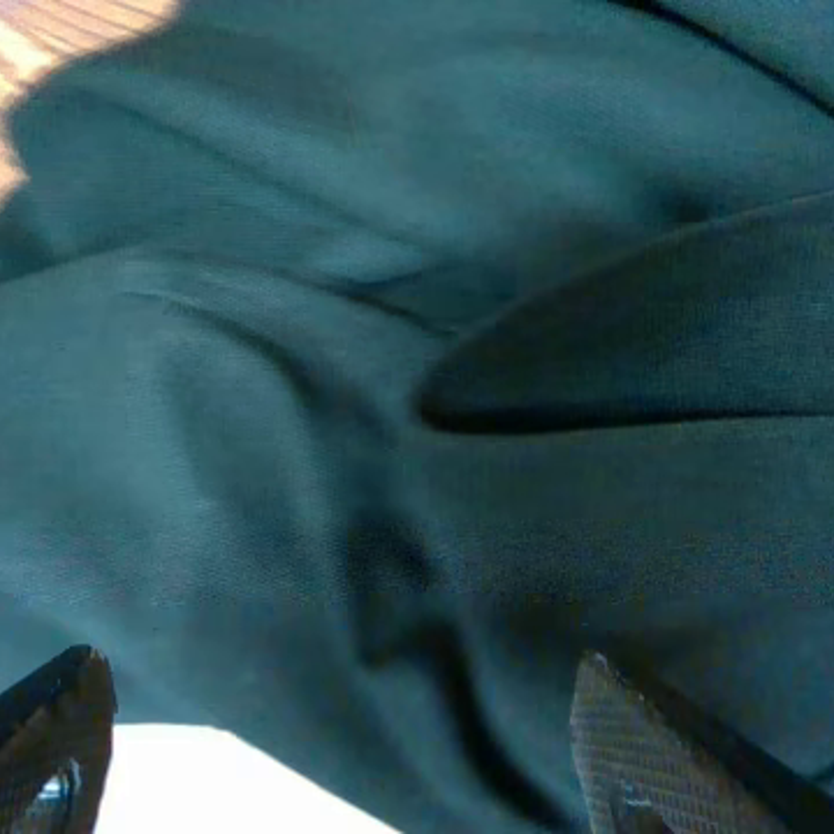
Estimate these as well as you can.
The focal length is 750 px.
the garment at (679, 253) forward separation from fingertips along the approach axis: 6 cm
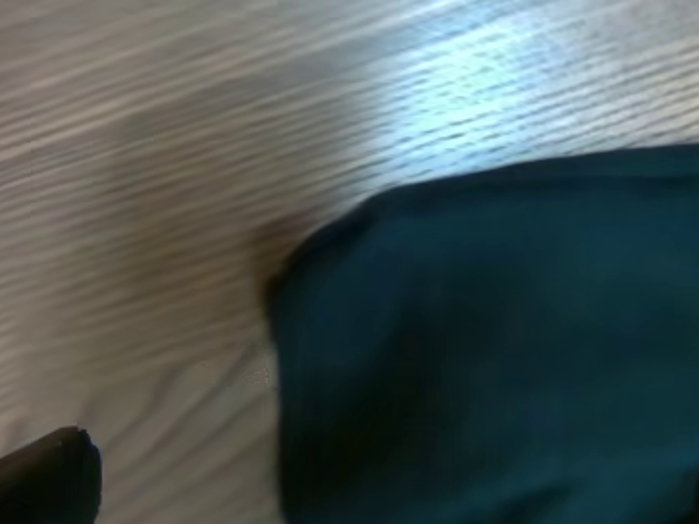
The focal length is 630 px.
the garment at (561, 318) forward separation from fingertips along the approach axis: 13 cm
